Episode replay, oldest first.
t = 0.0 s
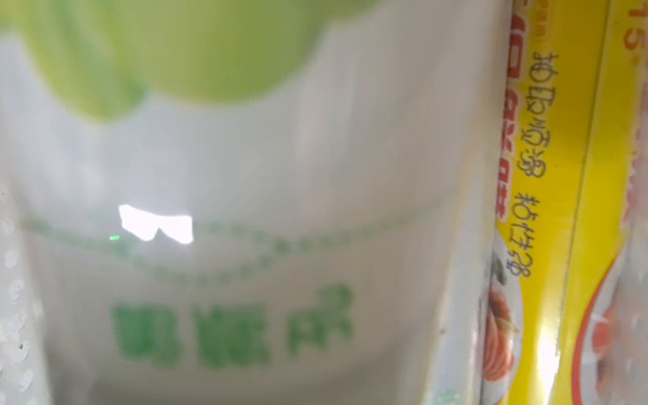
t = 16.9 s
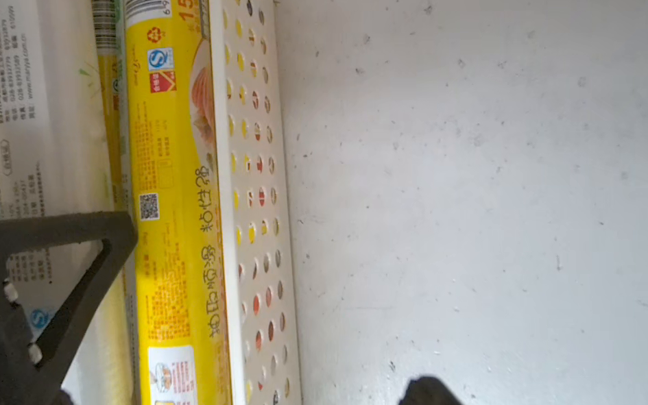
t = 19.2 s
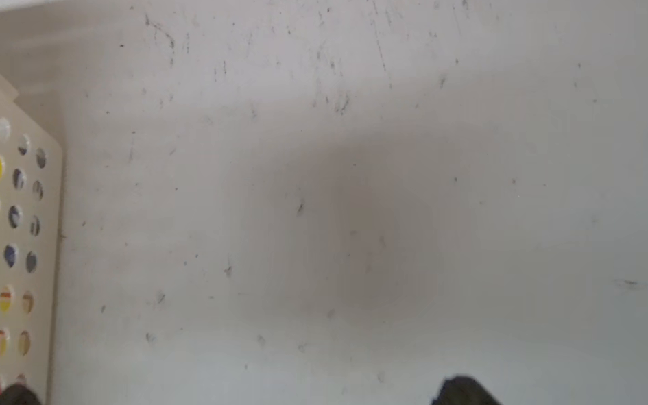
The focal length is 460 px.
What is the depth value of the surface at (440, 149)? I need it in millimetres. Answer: 222
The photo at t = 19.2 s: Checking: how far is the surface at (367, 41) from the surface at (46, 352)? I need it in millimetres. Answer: 200
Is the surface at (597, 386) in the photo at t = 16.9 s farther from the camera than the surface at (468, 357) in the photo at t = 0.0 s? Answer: Yes.
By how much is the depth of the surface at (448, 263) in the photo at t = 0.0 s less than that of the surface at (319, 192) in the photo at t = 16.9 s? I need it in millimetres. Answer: 67
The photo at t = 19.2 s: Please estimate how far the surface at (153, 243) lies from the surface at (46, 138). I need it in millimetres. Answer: 68
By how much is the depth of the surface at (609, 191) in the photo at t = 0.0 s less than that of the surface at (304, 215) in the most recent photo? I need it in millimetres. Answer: 43
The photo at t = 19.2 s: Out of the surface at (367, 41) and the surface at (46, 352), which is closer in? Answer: surface at (46, 352)
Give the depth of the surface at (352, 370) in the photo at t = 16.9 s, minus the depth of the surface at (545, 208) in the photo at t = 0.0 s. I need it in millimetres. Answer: 81
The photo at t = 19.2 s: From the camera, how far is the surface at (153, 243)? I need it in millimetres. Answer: 203
